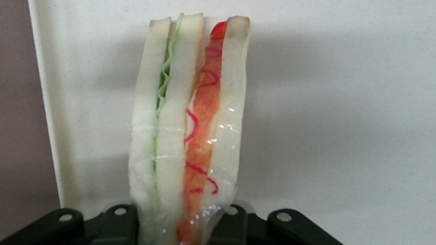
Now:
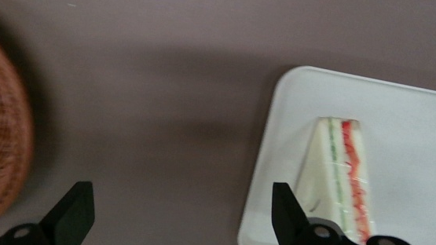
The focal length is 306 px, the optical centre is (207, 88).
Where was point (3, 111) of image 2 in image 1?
out of view
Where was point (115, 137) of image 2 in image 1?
out of view
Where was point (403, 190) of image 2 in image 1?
[367, 144]
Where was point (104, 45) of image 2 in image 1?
out of view
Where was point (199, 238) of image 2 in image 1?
out of view
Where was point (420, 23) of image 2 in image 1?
out of view
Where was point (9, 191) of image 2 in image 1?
out of view
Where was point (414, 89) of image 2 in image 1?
out of view
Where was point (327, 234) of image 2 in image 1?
on the gripper
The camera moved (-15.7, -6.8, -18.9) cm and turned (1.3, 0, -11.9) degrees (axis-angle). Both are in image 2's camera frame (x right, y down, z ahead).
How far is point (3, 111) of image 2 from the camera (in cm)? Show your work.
Same point in image 1: out of view, so can't triangulate
Estimated depth ≈ 34.7 cm
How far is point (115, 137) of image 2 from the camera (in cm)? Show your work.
Same point in image 1: out of view, so can't triangulate
Estimated depth ≈ 37.1 cm
